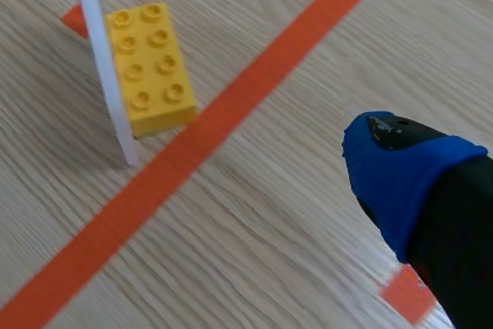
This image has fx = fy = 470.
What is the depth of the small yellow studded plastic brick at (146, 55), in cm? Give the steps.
True span ~ 6.2 cm
Endpoints: (134, 8), (166, 128)
Span in pixels = sqrt((166 - 134)**2 + (128 - 8)**2) = 124 px
Distance from the camera = focal length * true span / span in pixels = 470 * 6.2 / 124 = 23.5 cm
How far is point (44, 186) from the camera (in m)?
0.226
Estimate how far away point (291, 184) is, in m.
0.219
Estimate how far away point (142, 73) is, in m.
0.218
